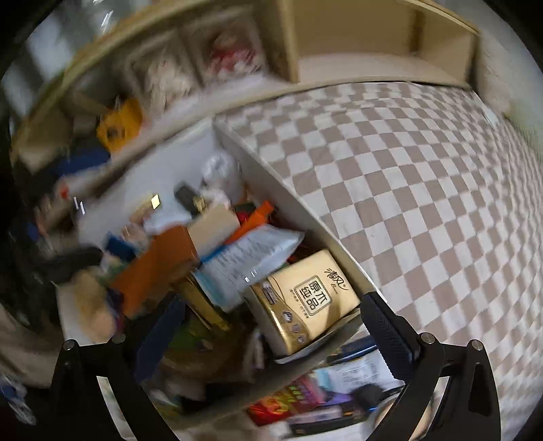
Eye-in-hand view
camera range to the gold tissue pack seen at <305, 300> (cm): 13
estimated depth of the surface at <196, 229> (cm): 21
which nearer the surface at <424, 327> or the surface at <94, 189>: surface at <424, 327>
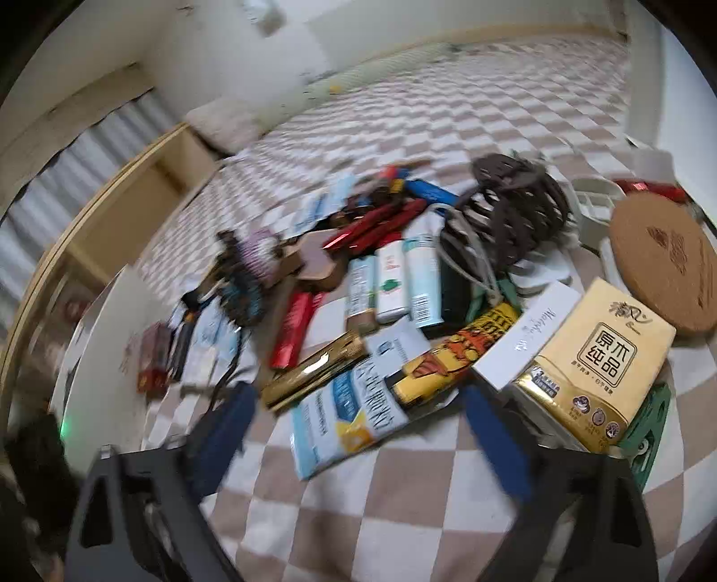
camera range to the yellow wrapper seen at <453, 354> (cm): 12
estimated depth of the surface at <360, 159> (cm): 37
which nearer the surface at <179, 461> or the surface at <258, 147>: surface at <179, 461>
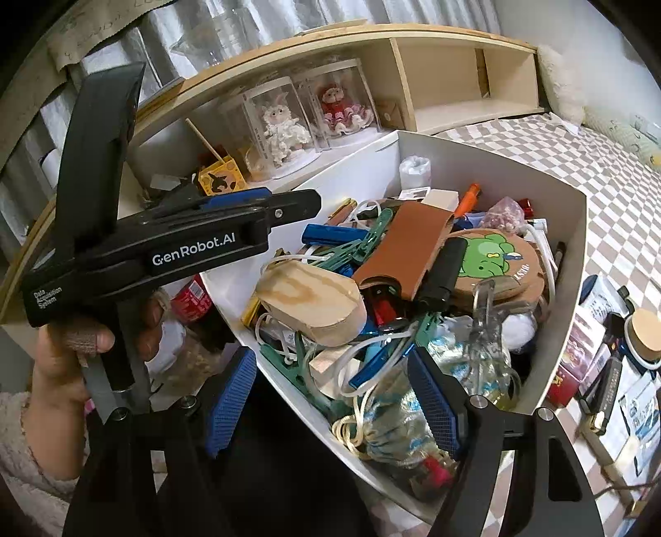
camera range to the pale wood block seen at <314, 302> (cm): 16
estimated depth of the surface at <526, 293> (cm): 14
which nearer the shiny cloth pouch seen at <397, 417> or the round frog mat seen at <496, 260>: shiny cloth pouch
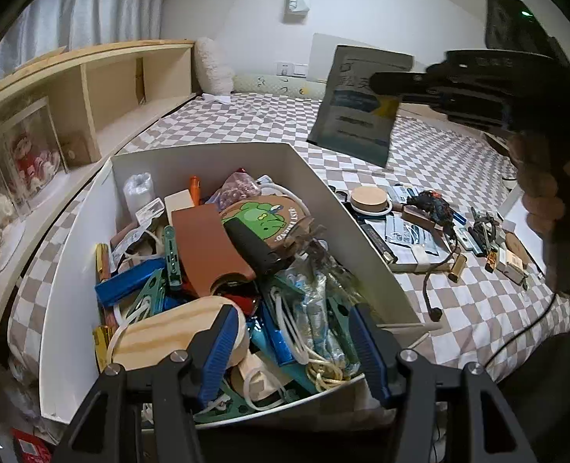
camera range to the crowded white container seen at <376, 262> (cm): 19
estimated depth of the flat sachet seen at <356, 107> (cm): 16
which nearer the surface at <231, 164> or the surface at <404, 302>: surface at <404, 302>
